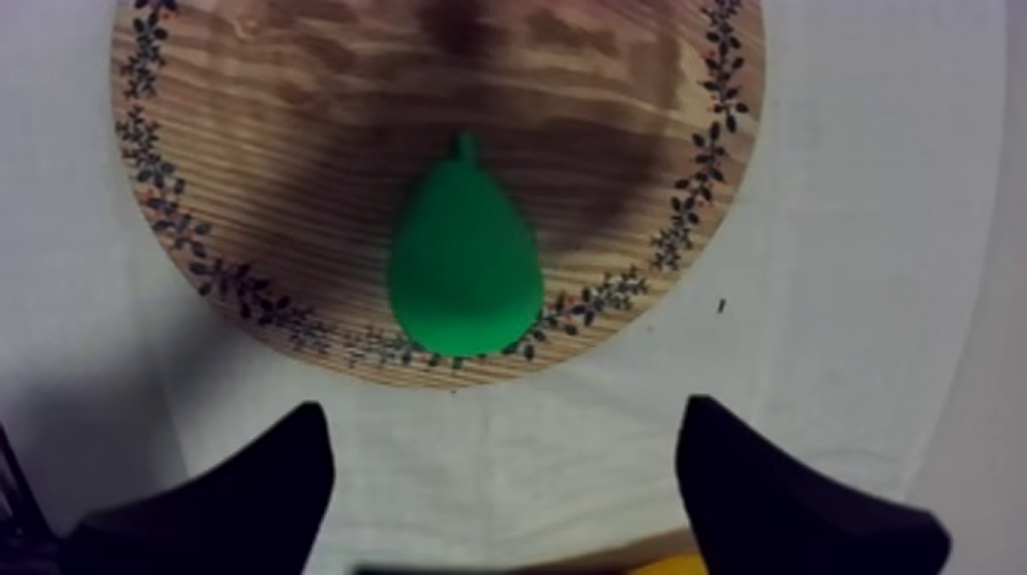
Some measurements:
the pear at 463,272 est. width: 6 cm
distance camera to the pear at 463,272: 21 cm
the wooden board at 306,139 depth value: 24 cm
